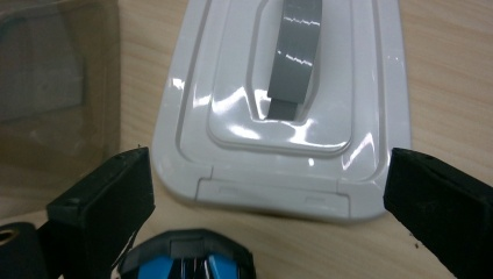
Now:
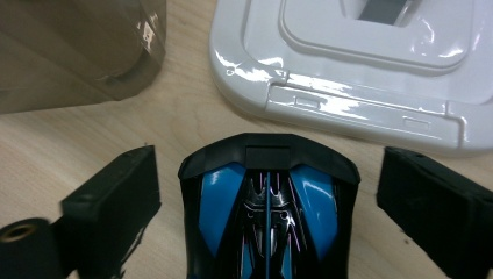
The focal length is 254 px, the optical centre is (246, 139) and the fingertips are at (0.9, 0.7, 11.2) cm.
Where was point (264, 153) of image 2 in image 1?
[184, 246]
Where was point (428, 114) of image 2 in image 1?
[324, 192]
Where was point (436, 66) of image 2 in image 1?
[328, 152]
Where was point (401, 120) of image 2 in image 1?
[304, 199]
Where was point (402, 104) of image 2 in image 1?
[304, 185]
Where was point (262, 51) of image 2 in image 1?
[194, 150]
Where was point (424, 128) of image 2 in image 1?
[322, 204]
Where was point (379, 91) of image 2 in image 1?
[286, 176]
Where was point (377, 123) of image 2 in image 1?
[286, 203]
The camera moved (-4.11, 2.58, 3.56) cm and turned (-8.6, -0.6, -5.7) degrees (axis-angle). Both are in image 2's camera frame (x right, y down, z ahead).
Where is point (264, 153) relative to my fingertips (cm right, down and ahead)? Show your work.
Same point in image 1: (184, 246)
Lens distortion: small
With the camera's turn undone = (184, 246) rotated by (8.6, 0.6, 5.7) degrees = (182, 197)
Disparity in x = 182 - 264 = -82 px
Pixels from centre = 182 - 246 = -64 px
Depth = (focal length · move right - pixels from centre · move ahead) / disparity = (254 · (-4.11) - (-64) · 3.56) / (-82) = (-1043.94 - (-227.84)) / (-82) = -816.1 / (-82) = 10.0 cm
Right of the camera = (x - centre x) · depth / focal length = (264 - 246) · 10.0 / 254 = 0.7 cm
Down from the camera = (y - centre y) · depth / focal length = (153 - 139) · 10.0 / 254 = 0.6 cm
Offset = (right, down, depth) - fingertips = (0.7, 0.6, 10.0) - (0.9, 0.7, 11.2) = (-0.2, -0.1, -1.2) cm
Is that point where the fingertips would close? yes
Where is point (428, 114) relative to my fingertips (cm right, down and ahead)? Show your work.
Same point in image 1: (324, 192)
Lens distortion: small
With the camera's turn undone = (324, 192) rotated by (8.6, 0.6, 5.7) degrees = (322, 161)
Disparity in x = 322 - 428 = -106 px
Pixels from centre = 322 - 246 = 76 px
Depth = (focal length · move right - pixels from centre · move ahead) / disparity = (254 · (-4.11) - 76 · 3.56) / (-106) = (-1043.94 - 270.56) / (-106) = -1314.5 / (-106) = 12.4 cm
Right of the camera = (x - centre x) · depth / focal length = (428 - 246) · 12.4 / 254 = 8.9 cm
Down from the camera = (y - centre y) · depth / focal length = (114 - 139) · 12.4 / 254 = -1.2 cm
Offset = (right, down, depth) - fingertips = (8.9, -1.2, 12.4) - (0.9, 0.7, 11.2) = (8.0, -1.9, 1.2) cm
Is that point where the fingertips would close? no
